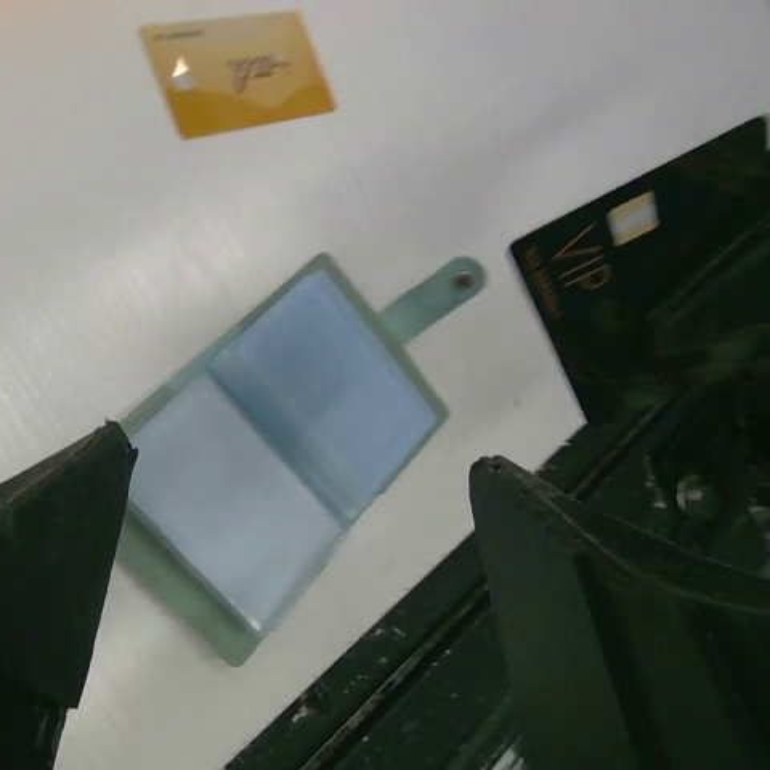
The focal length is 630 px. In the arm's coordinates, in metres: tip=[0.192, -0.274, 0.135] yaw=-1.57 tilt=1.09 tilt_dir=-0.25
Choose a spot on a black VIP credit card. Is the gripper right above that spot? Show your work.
Black VIP credit card: at (597, 268)
Where the gripper would land: (191, 481)
Offset right in the image ≈ 0.056 m
Offset up in the image ≈ 0.045 m
Image right, in the arm's axes = (cos(yaw), sin(yaw)) = (cos(-1.57), sin(-1.57)) = (0.001, -1.000)
Image up, in the arm's axes = (-sin(yaw), cos(yaw)) = (1.000, 0.001)
Move = offset right × image right + offset up × image up = 0.056 × (0.001, -1.000) + 0.045 × (1.000, 0.001) = (0.045, -0.056) m
Target = tip + move = (0.192, -0.274) + (0.045, -0.056) = (0.237, -0.330) m
Length of the move = √(0.045² + (-0.056)²) = 0.072 m
Lined up (within 0.02 m)? 0.072 ≥ 0.02, so no
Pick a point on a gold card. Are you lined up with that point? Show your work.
Gold card: at (233, 72)
Where the gripper would land: (191, 481)
Offset right in the image ≈ 0.016 m
Offset up in the image ≈ 0.190 m
Image right, in the arm's axes = (cos(yaw), sin(yaw)) = (cos(-1.57), sin(-1.57)) = (0.001, -1.000)
Image up, in the arm's axes = (-sin(yaw), cos(yaw)) = (1.000, 0.001)
Move = offset right × image right + offset up × image up = 0.016 × (0.001, -1.000) + 0.190 × (1.000, 0.001) = (0.190, -0.016) m
Target = tip + move = (0.192, -0.274) + (0.190, -0.016) = (0.382, -0.290) m
Length of the move = √(0.190² + (-0.016)²) = 0.191 m
Lined up (within 0.02 m)? 0.191 ≥ 0.02, so no
